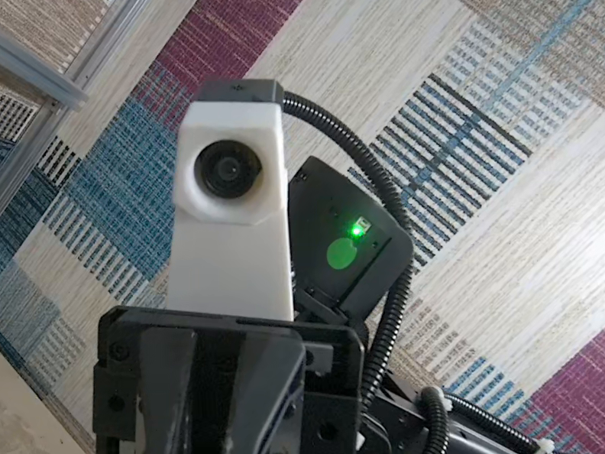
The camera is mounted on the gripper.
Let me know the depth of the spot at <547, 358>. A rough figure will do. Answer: 77 cm
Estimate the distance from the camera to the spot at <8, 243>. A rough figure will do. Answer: 80 cm
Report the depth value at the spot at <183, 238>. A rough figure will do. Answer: 18 cm
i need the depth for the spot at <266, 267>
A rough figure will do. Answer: 18 cm
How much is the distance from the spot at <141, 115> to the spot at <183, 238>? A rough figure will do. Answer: 68 cm
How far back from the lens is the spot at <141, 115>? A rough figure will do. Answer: 80 cm
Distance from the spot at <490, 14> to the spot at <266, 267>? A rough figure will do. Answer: 69 cm
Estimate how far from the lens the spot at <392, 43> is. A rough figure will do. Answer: 78 cm
